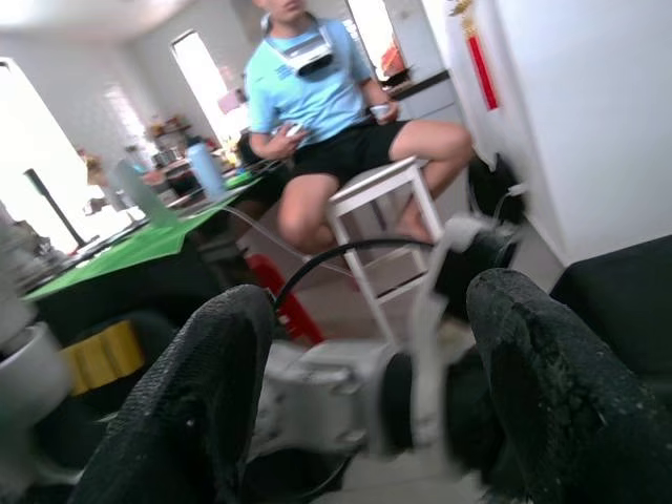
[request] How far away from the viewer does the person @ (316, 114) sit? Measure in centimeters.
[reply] 129.6 centimeters
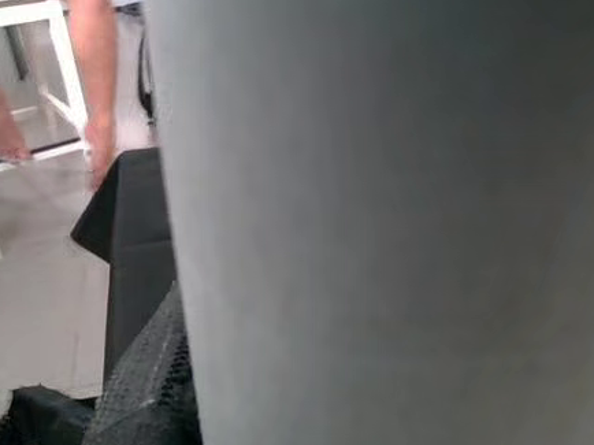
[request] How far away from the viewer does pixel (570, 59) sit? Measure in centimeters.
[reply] 4.0 centimeters
